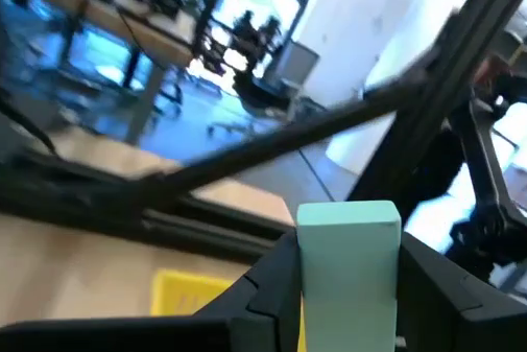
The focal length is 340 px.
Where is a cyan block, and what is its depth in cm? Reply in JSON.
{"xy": [346, 265], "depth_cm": 9.3}
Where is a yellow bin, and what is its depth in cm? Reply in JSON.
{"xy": [188, 292], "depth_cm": 19.6}
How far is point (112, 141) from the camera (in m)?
0.416
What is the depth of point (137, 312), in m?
0.230
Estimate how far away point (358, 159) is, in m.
4.033
